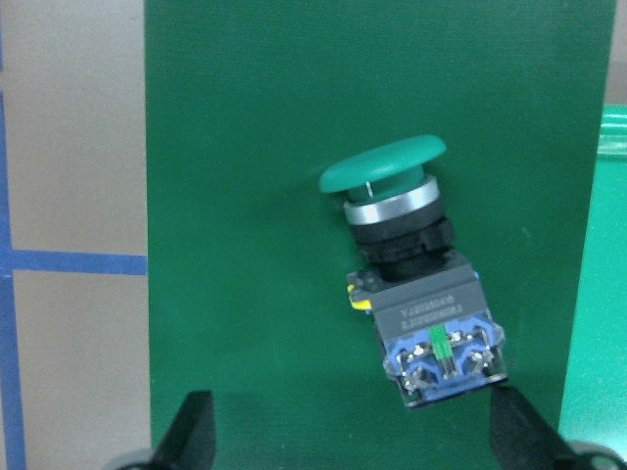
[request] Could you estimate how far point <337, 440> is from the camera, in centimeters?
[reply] The depth is 16.8 centimeters.
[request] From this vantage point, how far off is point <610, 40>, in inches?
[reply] The depth is 5.8 inches.
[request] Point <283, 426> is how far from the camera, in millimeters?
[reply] 167 millimeters from the camera.
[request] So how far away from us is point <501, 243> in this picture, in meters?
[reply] 0.158 meters, roughly.
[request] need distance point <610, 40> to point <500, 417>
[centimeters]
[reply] ~12.6 centimeters
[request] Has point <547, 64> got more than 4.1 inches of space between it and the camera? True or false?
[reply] true
